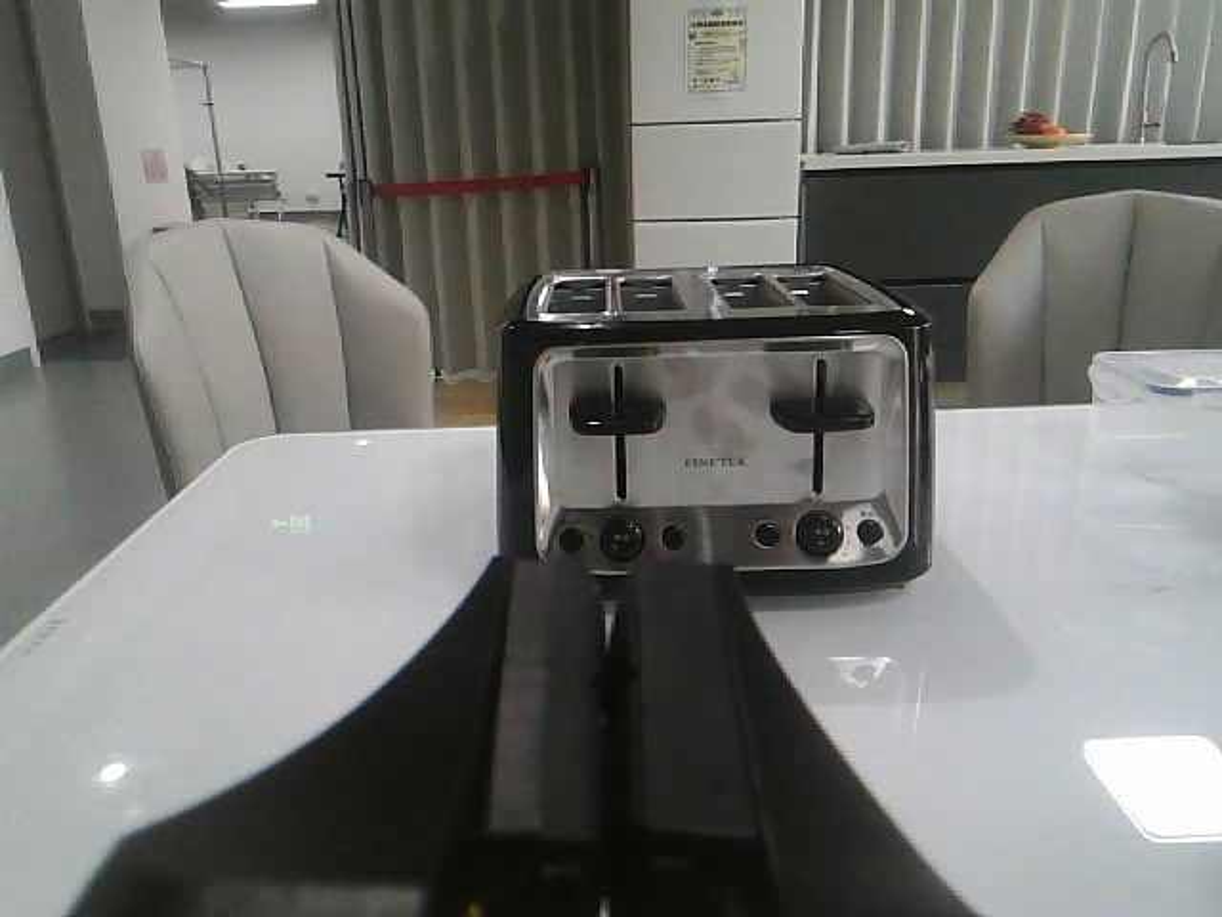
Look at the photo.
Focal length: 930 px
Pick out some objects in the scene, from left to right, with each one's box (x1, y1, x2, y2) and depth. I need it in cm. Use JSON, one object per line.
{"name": "beige chair", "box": [126, 220, 433, 493], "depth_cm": 149.6}
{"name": "silver black toaster", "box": [498, 266, 932, 588], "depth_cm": 53.3}
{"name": "beige chair", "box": [968, 191, 1222, 405], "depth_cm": 169.6}
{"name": "clear plastic container", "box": [1088, 350, 1222, 499], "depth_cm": 75.8}

